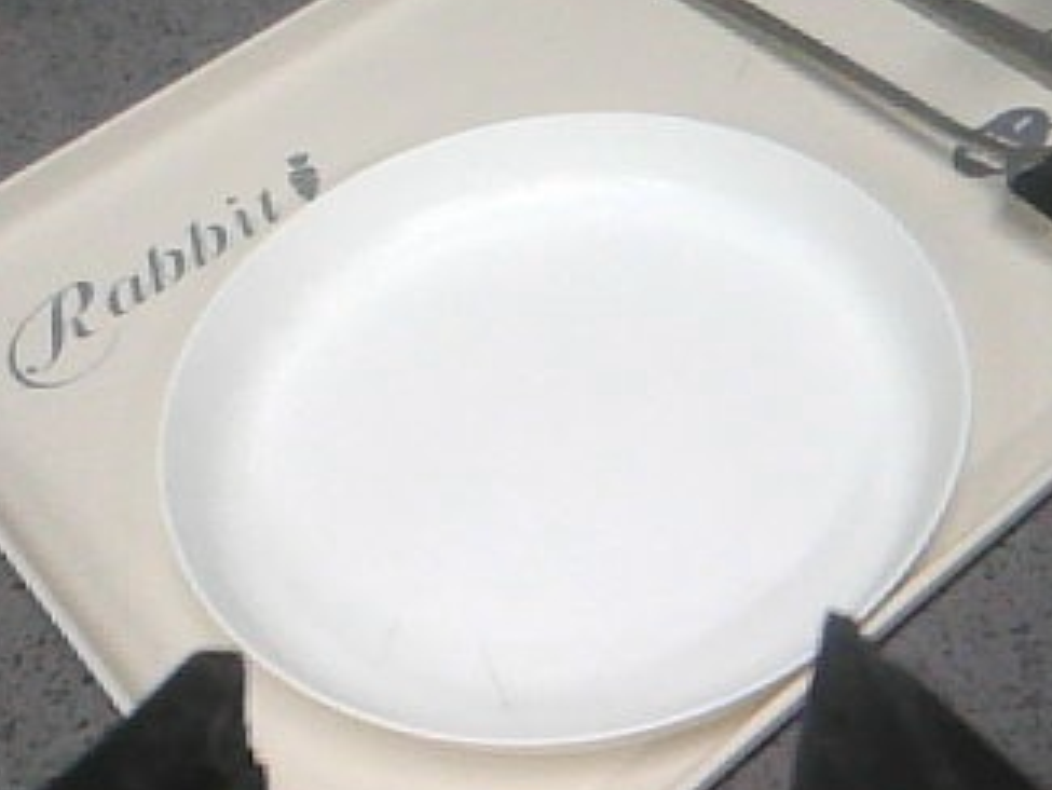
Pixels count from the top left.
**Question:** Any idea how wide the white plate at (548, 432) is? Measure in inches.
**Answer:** ~7.1in

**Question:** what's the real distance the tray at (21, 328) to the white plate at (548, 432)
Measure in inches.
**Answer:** ~5.9in

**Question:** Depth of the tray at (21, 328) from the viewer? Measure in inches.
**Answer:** ~16.6in

